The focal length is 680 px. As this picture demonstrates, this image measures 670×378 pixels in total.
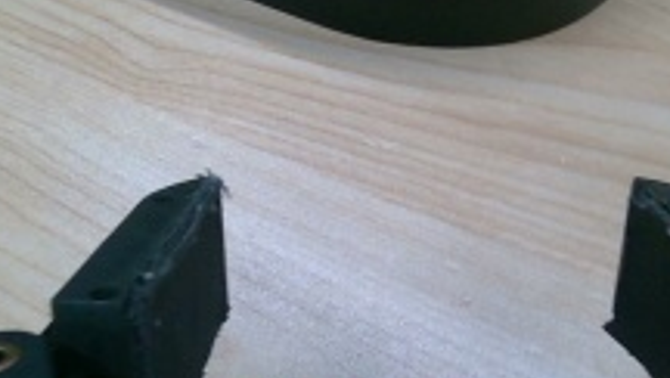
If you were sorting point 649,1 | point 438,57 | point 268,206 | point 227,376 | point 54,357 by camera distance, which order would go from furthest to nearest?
point 649,1, point 438,57, point 268,206, point 227,376, point 54,357

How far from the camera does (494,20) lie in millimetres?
181

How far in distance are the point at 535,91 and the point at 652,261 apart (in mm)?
100

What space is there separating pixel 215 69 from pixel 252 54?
0.01 meters

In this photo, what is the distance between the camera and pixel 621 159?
166mm

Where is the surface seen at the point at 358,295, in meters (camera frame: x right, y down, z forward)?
(0.005, 0.022, 0.139)

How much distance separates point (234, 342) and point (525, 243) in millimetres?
67

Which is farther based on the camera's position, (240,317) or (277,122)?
(277,122)

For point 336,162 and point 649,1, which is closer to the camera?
point 336,162

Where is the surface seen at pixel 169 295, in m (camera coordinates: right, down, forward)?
(-0.019, 0.012, 0.078)

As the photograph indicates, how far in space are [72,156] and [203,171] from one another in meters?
0.03

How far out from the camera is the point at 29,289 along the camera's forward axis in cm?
13.7

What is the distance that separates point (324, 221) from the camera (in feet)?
0.49

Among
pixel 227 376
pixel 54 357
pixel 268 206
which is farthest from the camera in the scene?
pixel 268 206

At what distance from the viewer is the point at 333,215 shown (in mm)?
151

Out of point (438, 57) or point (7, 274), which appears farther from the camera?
point (438, 57)

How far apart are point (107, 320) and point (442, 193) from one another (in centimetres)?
10.1

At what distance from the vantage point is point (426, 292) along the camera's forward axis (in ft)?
0.46

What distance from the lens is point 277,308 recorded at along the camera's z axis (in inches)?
5.39

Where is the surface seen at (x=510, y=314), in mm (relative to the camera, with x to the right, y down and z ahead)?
(37, 26, 138)

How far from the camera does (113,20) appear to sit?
0.611 feet

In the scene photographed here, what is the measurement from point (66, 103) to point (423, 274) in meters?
0.10

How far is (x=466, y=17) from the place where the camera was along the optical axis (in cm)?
17.9
